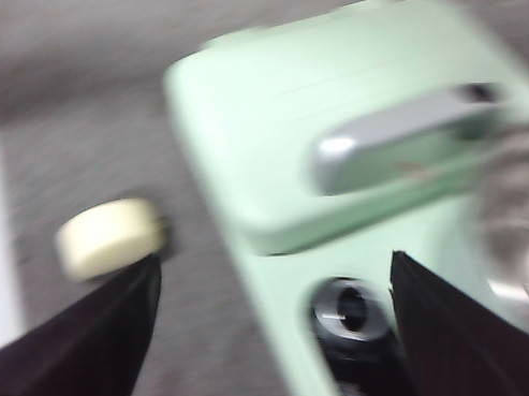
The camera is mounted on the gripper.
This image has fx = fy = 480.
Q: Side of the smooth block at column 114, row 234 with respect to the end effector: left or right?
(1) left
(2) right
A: (1)
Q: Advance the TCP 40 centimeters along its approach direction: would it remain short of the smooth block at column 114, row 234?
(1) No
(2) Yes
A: (1)
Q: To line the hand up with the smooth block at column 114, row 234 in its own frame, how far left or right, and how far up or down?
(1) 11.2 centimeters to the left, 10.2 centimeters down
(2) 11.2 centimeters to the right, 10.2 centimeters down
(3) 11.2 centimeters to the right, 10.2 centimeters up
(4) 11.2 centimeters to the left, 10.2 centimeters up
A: (1)
